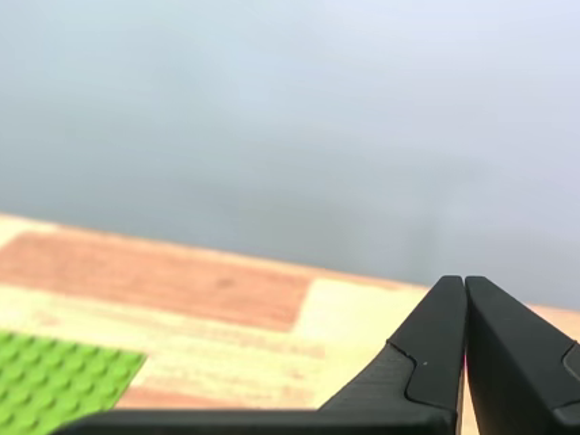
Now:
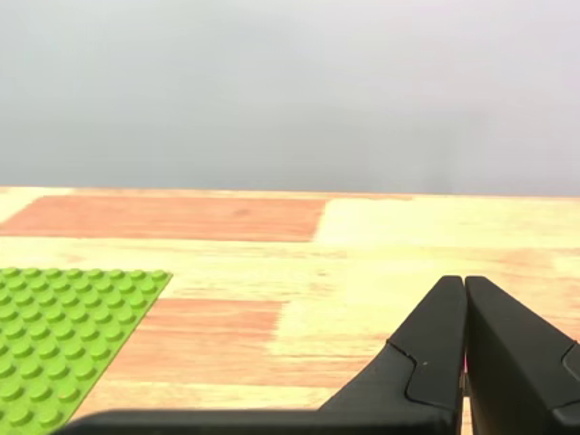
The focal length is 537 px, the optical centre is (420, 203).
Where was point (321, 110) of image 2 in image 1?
[319, 138]
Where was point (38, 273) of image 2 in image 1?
[10, 337]
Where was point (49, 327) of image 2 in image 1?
[15, 412]
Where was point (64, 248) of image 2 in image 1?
[40, 306]
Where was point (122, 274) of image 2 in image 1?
[96, 350]
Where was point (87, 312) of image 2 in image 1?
[55, 396]
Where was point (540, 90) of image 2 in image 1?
[537, 152]
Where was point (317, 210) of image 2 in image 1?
[301, 291]
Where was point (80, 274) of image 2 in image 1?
[54, 345]
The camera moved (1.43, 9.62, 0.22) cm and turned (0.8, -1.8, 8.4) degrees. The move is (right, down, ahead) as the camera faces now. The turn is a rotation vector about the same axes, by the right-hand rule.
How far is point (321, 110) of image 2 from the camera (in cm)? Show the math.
Match in image 1: (319, 138)
Lens distortion: small
With the camera's turn undone = (319, 138) rotated by (-0.8, 1.8, -8.4) degrees = (329, 160)
Shift in y = 160 - 110 = 50 px
Pixels from centre = 160 - 203 = -43 px
Depth = (focal length × move down - pixels from centre × move ahead) / shift = (537 × 9.62 - (-43) × 0.22) / 50 = (5165.94 - (-9.46)) / 50 = 5175.4 / 50 = 103.5 cm
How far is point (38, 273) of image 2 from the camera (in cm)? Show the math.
Match in image 1: (10, 337)
Lens distortion: too large to triangulate
Depth by eye ≈ 40.6 cm
